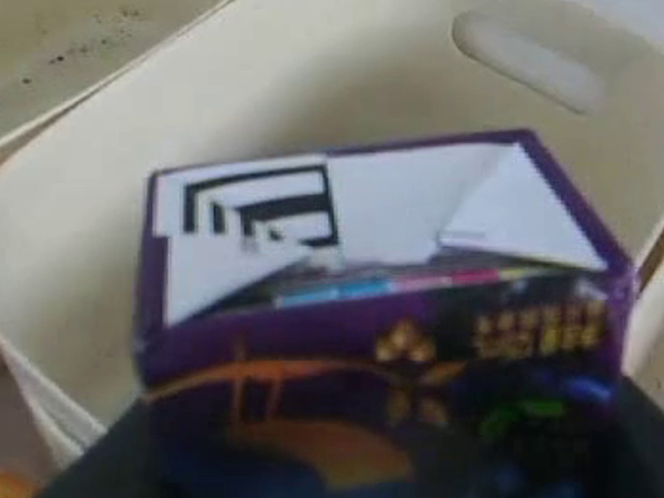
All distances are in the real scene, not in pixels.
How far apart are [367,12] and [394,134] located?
6.9 cm

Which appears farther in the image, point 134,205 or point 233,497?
point 134,205

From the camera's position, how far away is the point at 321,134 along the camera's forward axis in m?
0.43

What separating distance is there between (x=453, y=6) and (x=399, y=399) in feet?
1.18

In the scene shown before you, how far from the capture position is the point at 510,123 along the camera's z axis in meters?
0.43

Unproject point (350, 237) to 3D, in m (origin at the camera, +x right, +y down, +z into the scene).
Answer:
(0.002, -0.001, 0.085)

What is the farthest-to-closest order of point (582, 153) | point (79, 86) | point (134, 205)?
point (79, 86) → point (582, 153) → point (134, 205)

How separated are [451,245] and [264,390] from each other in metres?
0.02

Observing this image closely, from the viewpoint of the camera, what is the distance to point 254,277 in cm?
8.1

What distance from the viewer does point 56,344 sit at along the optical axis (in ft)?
1.15

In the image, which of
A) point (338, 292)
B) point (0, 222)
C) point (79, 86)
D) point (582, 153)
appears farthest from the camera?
point (79, 86)

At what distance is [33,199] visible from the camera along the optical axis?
0.32 m

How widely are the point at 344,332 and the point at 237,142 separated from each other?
321 millimetres

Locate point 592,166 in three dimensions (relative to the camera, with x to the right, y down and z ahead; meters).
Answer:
(0.112, -0.035, 0.396)

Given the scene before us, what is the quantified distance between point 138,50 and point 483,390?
0.49m

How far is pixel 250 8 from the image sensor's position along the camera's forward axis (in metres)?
0.37

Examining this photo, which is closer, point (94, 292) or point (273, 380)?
point (273, 380)

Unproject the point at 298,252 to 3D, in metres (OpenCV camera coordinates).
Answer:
(-0.003, 0.000, 0.084)

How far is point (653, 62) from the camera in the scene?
37.1 centimetres

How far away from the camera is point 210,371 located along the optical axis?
0.264ft

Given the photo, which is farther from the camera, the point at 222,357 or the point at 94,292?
the point at 94,292

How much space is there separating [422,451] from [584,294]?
2.1 cm

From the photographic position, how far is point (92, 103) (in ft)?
1.07
